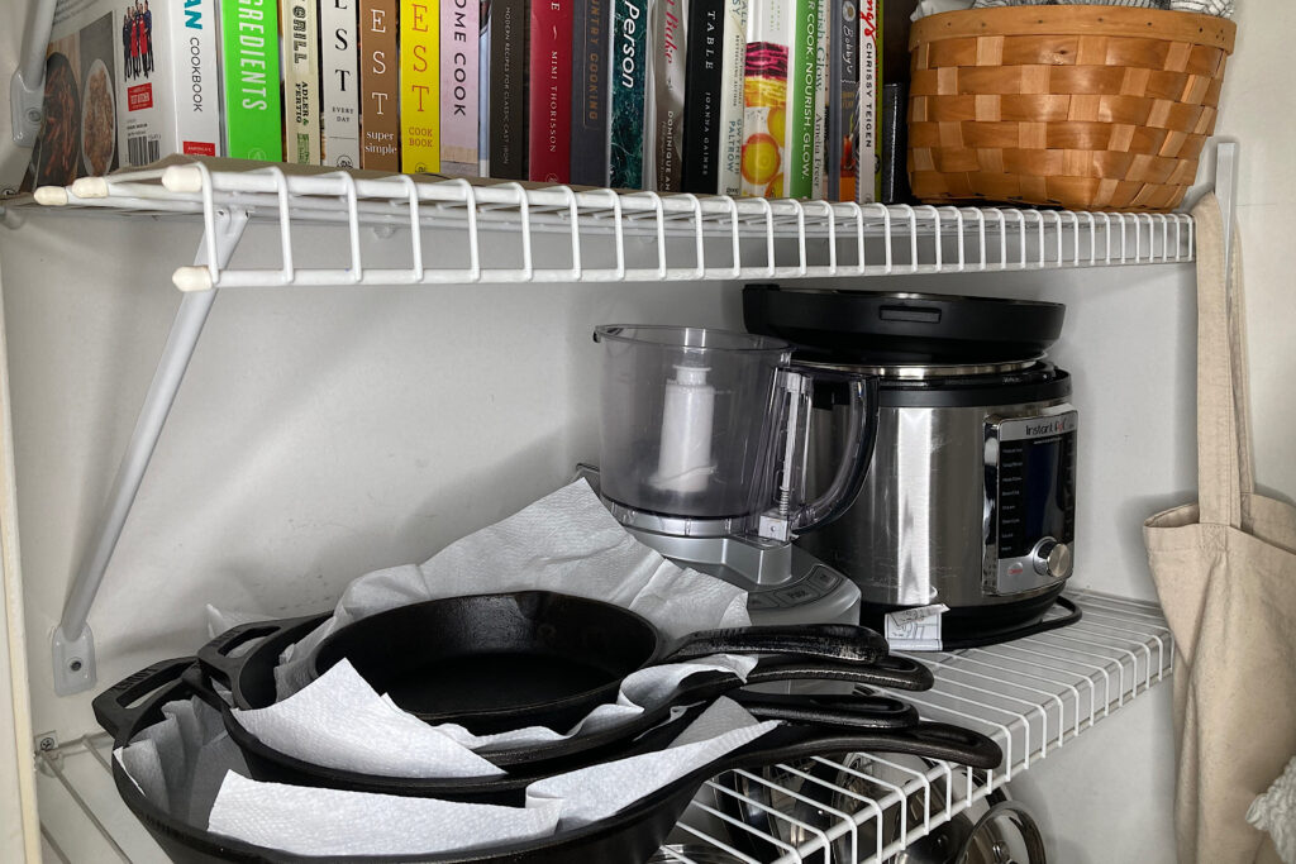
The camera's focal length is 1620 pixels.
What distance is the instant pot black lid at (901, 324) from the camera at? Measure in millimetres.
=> That's 1382 mm.
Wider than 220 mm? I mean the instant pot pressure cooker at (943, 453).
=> yes
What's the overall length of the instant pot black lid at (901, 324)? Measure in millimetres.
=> About 273 mm.
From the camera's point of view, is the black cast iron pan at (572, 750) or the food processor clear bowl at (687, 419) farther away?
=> The more distant is the food processor clear bowl.
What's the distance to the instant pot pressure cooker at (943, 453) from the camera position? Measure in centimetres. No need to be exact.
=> Looks like 140 cm.
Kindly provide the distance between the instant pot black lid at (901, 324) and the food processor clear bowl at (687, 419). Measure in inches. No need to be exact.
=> It's about 8 in.
